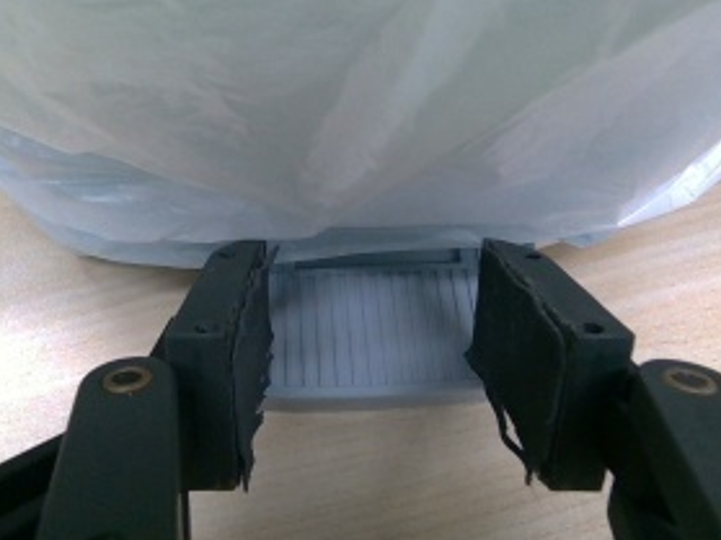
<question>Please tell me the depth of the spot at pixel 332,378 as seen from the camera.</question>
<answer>4.4 inches.</answer>
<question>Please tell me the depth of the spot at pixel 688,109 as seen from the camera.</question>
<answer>4.3 inches.</answer>
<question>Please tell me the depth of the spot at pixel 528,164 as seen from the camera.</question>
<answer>4.6 inches.</answer>
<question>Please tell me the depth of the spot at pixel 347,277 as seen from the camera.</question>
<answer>5.2 inches.</answer>
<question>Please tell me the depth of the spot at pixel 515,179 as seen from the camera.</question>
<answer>4.7 inches.</answer>
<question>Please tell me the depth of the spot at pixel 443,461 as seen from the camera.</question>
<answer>4.8 inches.</answer>
